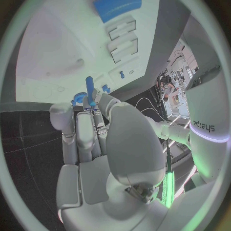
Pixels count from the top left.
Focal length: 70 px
The range from the camera to the surface at x=119, y=77 is 0.249 m.
The range from the camera to the surface at x=99, y=72 is 0.182 m.
The range from the camera to the surface at x=124, y=61 is 0.176 m.
The range from the camera to the surface at x=57, y=134 is 0.549 m.
The range from the camera to the surface at x=79, y=71 is 0.144 m.
The range from the camera to the surface at x=113, y=83 is 0.277 m.
